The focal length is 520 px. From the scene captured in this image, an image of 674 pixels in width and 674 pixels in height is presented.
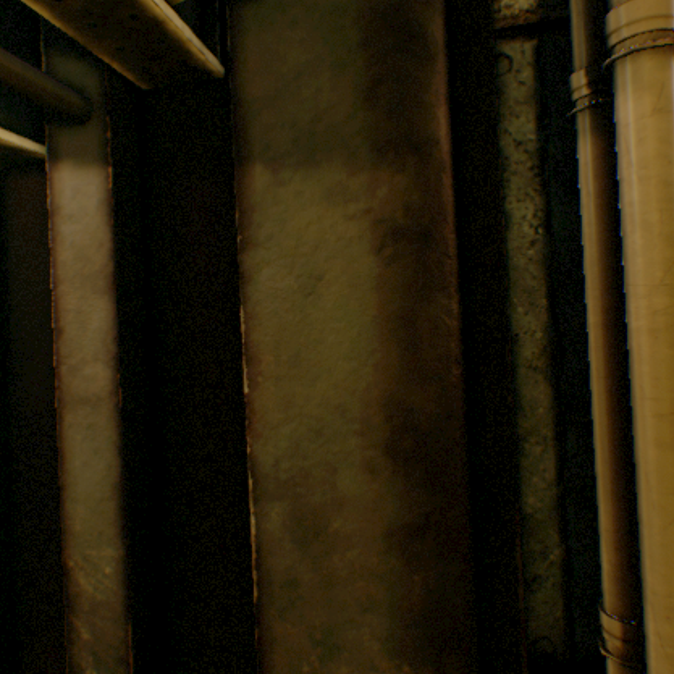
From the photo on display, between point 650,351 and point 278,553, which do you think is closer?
point 650,351

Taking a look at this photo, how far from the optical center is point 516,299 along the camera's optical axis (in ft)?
12.7

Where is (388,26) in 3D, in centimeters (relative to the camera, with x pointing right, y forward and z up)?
(31, 309, 192)

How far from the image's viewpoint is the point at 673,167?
1.86 meters

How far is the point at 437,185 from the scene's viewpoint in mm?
3213

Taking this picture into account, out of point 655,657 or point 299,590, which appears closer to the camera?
point 655,657

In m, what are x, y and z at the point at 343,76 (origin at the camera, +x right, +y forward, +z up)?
(0.03, 3.15, 1.65)

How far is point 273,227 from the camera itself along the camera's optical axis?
3.30 metres

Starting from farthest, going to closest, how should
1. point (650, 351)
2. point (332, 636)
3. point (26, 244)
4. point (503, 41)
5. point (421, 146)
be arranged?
point (26, 244) > point (503, 41) > point (332, 636) > point (421, 146) > point (650, 351)

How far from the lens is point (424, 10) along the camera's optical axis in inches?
123

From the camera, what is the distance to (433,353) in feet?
10.6

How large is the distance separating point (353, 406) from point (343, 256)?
0.94 m

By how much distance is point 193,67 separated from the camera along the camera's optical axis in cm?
346

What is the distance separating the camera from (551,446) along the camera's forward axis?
392 cm

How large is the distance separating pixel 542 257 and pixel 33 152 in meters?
3.86

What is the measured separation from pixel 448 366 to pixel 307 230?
1.23 meters

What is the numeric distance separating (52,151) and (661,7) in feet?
12.0

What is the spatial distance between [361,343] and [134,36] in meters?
2.37

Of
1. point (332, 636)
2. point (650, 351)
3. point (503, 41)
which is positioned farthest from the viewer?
point (503, 41)

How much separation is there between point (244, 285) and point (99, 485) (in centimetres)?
178

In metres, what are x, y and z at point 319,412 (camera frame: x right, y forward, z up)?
(-0.12, 3.33, -0.47)

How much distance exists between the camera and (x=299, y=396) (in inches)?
132

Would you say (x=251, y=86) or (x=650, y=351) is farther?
(x=251, y=86)
